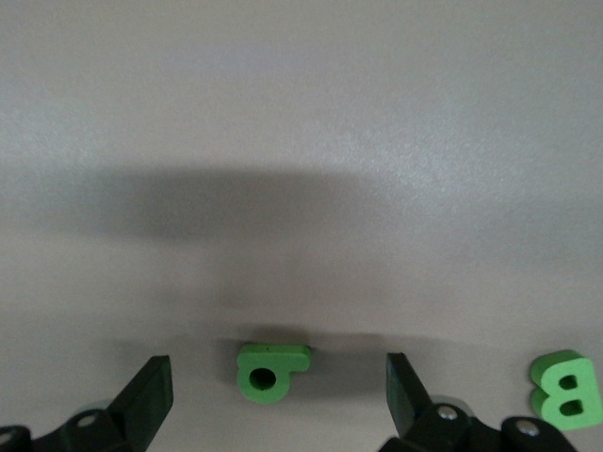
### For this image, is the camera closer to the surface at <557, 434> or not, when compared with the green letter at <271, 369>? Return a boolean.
true

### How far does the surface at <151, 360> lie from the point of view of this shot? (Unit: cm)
about 13.9 cm

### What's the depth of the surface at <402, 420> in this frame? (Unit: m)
about 0.123 m

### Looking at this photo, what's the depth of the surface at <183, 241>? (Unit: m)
about 0.161 m

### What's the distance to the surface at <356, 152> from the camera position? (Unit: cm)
about 15.4 cm

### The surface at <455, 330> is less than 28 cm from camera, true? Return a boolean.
true

